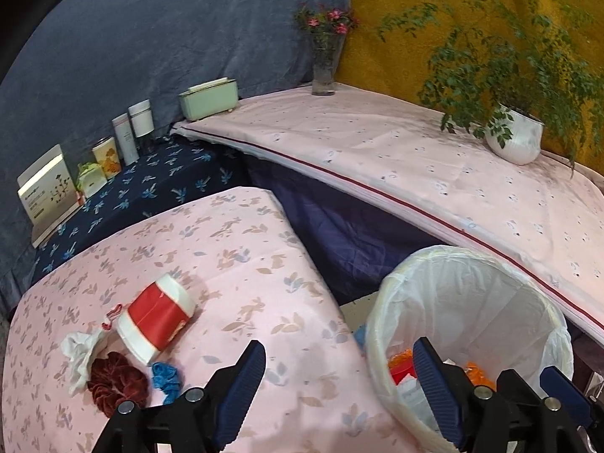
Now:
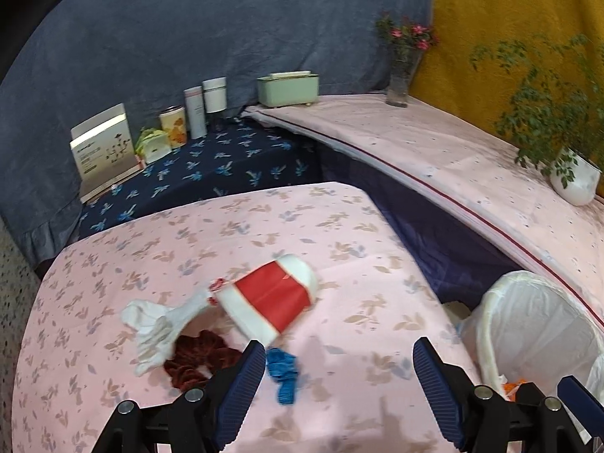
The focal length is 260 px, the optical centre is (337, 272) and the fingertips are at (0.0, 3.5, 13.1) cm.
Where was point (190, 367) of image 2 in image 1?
[101, 385]
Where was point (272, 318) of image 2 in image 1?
[150, 335]
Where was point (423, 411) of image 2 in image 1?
[300, 419]
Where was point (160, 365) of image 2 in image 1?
[84, 386]
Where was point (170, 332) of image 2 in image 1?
[85, 357]
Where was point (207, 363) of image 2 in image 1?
[112, 380]
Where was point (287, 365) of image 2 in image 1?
[164, 378]
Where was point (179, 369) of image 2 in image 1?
[94, 387]
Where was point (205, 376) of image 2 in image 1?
[116, 391]
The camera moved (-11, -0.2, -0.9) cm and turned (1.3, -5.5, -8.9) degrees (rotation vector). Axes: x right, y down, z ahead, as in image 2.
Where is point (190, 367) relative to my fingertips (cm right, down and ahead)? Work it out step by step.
Same point in image 1: (101, 385)
Lens distortion: too large to triangulate
Depth ≈ 19.5 cm
Right of the camera ≈ -13.1 cm
Down from the camera ≈ 8.5 cm
From the fingertips = (right, down, depth) - fingertips = (-13.1, 8.5, 19.5) - (0.0, 3.5, 13.1) = (-13.1, 5.0, 6.4) cm
Between the fingers? no
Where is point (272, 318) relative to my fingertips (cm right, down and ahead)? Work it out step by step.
Same point in image 1: (150, 335)
Lens distortion: too large to triangulate
Depth ≈ 22.3 cm
Right of the camera ≈ -5.8 cm
Down from the camera ≈ 4.0 cm
From the fingertips = (right, down, depth) - fingertips = (-5.8, 4.0, 22.3) - (0.0, 3.5, 13.1) = (-5.8, 0.5, 9.2) cm
Between the fingers? no
